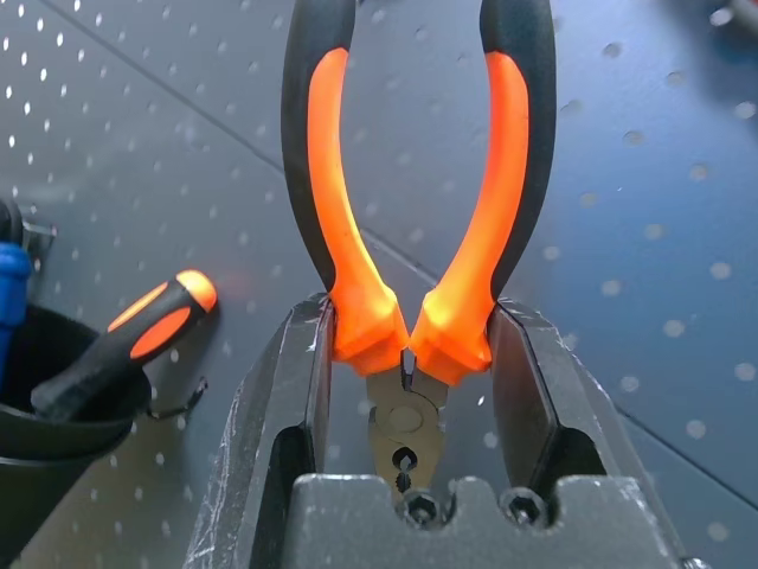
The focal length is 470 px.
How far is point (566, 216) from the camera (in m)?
0.178
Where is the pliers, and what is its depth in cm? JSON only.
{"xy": [448, 344], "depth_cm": 10.6}
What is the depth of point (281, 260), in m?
0.221
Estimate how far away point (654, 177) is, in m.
0.169
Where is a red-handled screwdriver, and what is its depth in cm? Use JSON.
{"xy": [154, 323], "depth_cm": 20.5}
